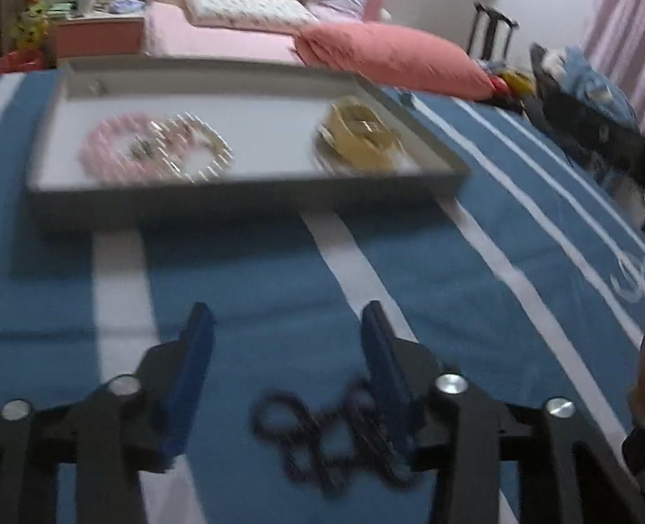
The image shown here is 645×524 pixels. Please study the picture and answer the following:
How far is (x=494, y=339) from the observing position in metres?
0.224

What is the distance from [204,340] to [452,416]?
0.069 metres

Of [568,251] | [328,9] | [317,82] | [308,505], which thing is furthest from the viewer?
[328,9]

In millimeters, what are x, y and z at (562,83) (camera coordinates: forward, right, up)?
(1612, 1323, 904)

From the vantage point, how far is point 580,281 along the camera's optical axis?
0.306 metres

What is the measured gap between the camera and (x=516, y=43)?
235.6cm

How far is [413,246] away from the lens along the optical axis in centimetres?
26.6

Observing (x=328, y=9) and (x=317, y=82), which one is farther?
(x=328, y=9)

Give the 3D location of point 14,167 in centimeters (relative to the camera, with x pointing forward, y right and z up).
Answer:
(20.0, -21.6, 6.0)

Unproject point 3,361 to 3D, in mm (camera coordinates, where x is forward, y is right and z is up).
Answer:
(123, -139, -50)

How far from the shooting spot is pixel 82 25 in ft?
4.190

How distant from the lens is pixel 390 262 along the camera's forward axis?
0.810ft

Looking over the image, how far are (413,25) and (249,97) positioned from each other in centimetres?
268.4

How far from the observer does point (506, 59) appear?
7.998 ft

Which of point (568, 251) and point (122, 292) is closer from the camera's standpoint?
point (122, 292)

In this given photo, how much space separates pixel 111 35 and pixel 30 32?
469 millimetres

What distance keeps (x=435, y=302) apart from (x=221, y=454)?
0.155 meters

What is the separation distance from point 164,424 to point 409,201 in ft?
0.859

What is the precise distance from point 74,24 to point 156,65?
163.3 cm

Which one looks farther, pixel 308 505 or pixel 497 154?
pixel 497 154

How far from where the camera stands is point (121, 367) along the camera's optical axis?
0.147m

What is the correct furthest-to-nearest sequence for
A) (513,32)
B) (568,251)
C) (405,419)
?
(513,32) → (568,251) → (405,419)

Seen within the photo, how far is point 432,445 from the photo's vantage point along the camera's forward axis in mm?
69
